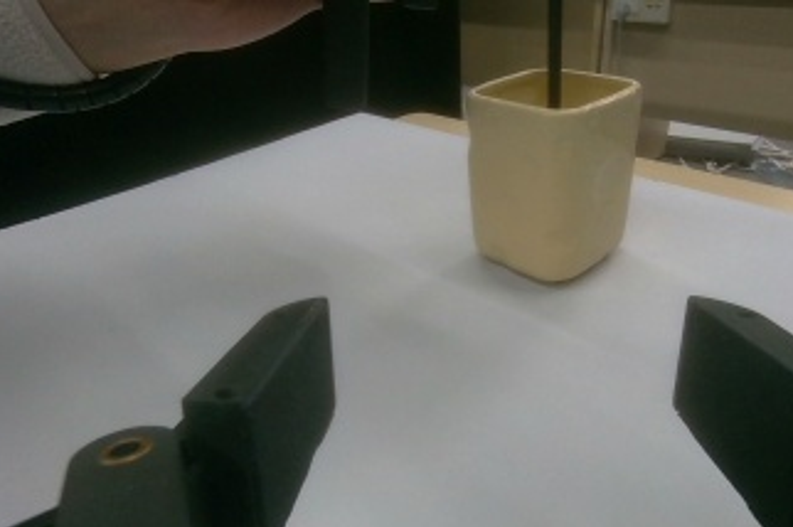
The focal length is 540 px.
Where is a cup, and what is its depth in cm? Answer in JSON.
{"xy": [550, 153], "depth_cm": 28.4}
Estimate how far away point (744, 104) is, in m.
1.432
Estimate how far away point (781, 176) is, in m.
1.947
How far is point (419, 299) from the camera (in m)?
0.335
